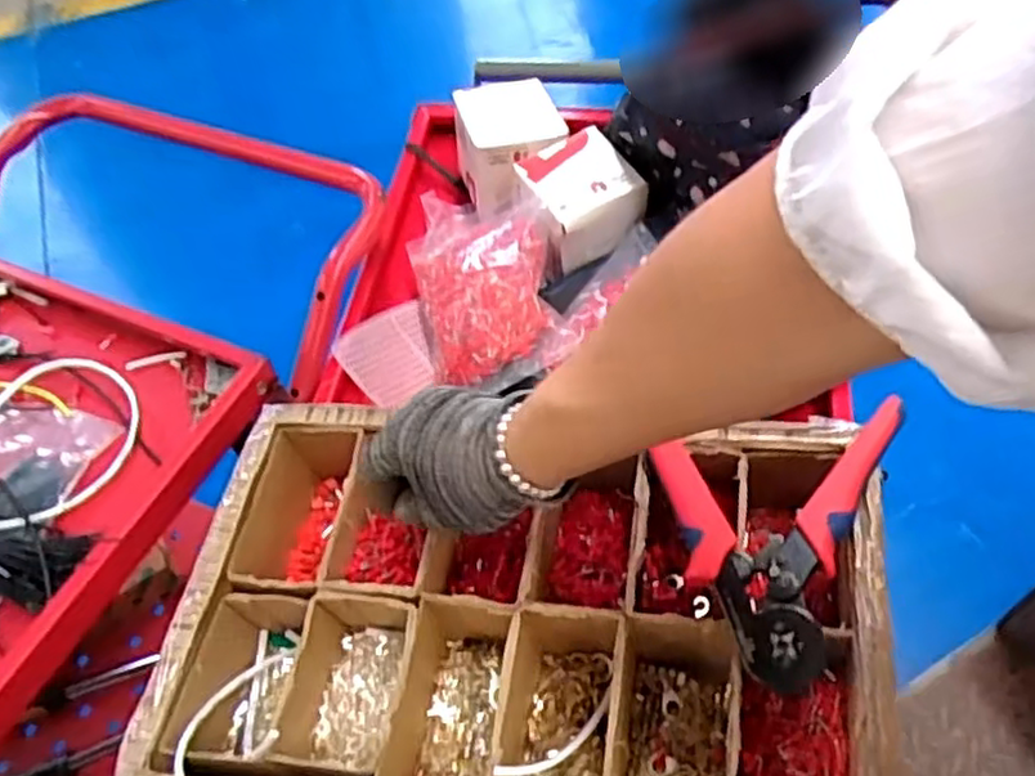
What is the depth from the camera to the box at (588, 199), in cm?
72.5
